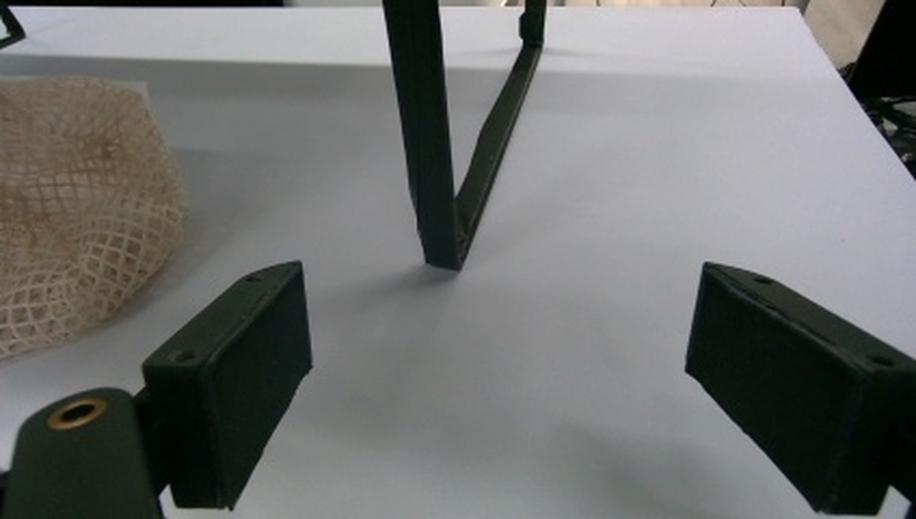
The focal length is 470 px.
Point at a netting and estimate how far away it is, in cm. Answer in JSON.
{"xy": [89, 178], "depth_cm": 17.0}
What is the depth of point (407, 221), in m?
0.191
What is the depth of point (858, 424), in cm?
6.2
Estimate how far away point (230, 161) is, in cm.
23.5
